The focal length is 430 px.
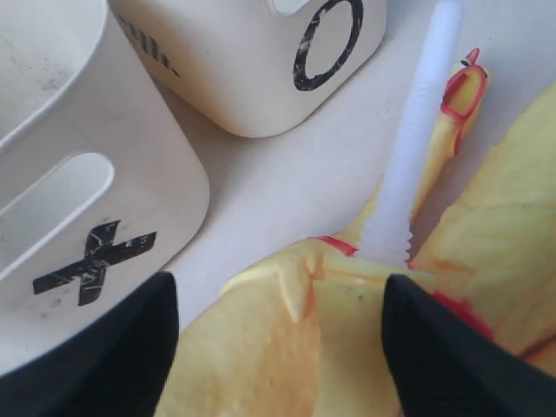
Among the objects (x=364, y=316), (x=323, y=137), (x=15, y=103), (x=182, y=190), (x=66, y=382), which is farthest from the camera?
(x=15, y=103)

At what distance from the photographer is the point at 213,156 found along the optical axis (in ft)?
1.007

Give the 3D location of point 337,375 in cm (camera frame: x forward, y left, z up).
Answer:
(13.7, -1.9, -5.9)

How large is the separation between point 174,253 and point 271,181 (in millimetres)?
78

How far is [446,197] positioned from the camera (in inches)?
9.92

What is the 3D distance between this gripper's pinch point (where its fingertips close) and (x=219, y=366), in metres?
0.055

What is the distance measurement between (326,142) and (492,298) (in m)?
0.161

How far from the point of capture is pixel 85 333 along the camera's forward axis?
8.4 centimetres

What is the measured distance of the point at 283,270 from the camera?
18.0 cm

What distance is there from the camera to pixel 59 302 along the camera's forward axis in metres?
0.222

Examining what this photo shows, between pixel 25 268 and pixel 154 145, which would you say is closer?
pixel 25 268

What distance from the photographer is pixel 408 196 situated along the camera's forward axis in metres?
0.158

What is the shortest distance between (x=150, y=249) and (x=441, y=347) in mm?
194

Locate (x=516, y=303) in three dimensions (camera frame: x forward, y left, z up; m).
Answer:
(0.154, -0.086, -0.041)

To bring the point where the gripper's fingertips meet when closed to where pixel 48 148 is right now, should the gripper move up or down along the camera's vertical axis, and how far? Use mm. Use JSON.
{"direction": "up", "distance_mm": 47}

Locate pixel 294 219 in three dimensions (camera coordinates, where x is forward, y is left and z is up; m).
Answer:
(0.267, -0.011, -0.019)

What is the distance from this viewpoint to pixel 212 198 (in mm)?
289

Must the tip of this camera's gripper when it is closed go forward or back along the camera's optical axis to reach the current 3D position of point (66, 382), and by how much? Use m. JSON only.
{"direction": "back", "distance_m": 0.054}

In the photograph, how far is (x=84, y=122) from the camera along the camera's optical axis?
0.170m

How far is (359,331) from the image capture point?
0.135 m

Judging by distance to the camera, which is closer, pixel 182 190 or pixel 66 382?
pixel 66 382

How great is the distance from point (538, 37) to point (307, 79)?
0.537 ft

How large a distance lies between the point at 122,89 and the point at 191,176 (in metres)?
0.086

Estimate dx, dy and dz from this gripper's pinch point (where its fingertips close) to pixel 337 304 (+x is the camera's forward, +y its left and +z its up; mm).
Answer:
(22, -18, -6)

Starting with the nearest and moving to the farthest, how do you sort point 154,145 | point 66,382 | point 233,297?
point 66,382
point 233,297
point 154,145

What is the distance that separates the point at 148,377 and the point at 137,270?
0.531 ft

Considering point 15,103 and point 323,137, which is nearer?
point 323,137
